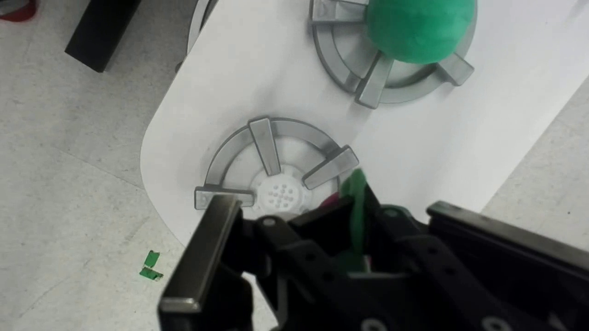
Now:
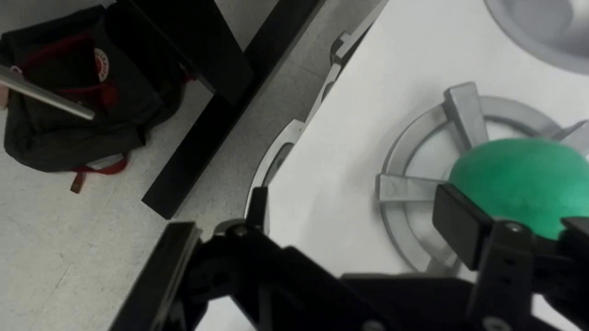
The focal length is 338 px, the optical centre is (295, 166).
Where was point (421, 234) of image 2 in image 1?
[345, 53]
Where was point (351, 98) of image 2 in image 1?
out of view
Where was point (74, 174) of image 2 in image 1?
out of view
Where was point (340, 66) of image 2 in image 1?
out of view
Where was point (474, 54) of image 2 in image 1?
out of view
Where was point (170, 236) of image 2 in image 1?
on the gripper
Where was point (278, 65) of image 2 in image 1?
out of view
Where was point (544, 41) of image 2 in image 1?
out of view
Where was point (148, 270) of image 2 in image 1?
on the gripper
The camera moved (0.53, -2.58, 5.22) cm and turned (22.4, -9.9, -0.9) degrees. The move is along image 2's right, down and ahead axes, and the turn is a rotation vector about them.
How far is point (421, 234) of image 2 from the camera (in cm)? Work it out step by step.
In image 1: (345, 53)
Lens distortion: small
Without the rotation = (345, 53) rotated by (-22.4, 9.9, 0.9) degrees = (404, 189)
Shift in y = 189 - 234 = -45 px
Pixels from centre = 189 - 166 = 23 px
Depth = (focal length · move down - pixels from centre · move ahead) / shift = (338 · (-2.58) - 23 · 5.22) / (-45) = (-872.04 - 120.06) / (-45) = -992.1 / (-45) = 22.0 cm
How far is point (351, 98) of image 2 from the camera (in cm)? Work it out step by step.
In image 1: out of view, so can't triangulate
Estimated depth ≈ 24.3 cm
